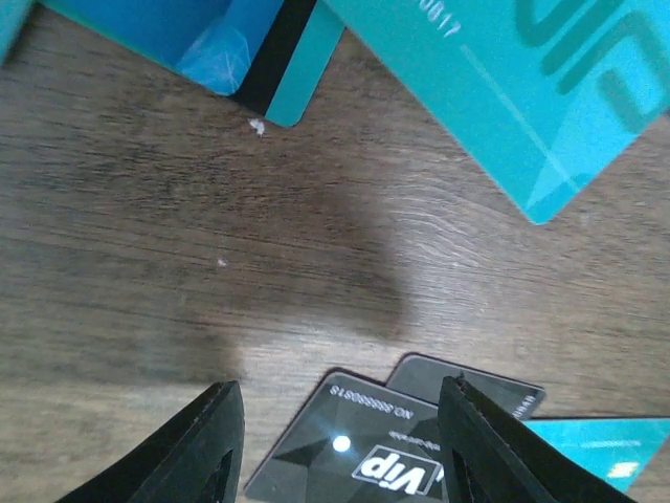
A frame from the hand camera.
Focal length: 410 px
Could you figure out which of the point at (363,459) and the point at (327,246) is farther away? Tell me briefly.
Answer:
The point at (363,459), by depth.
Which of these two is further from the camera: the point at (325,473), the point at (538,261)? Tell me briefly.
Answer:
Probably the point at (325,473).
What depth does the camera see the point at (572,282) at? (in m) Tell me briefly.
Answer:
About 0.109 m.
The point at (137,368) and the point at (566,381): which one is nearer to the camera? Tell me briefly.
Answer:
the point at (137,368)
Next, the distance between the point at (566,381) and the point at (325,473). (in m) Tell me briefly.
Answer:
Approximately 0.080 m.
